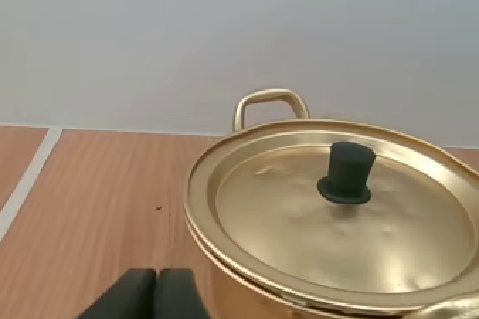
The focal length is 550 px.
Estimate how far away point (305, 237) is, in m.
0.26
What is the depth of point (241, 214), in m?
0.28
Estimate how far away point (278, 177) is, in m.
0.30
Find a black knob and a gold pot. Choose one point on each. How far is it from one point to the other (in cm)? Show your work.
Black knob: at (349, 173), depth ≈ 27.2 cm
Gold pot: at (350, 244), depth ≈ 25.3 cm
Offset in the image plane ≈ 3.2 cm
Depth offset = 27.2 - 25.3 = 1.9 cm
Distance = sqrt(offset in the image plane^2 + depth offset^2) = sqrt(3.2^2 + 1.9^2) = 3.7 cm
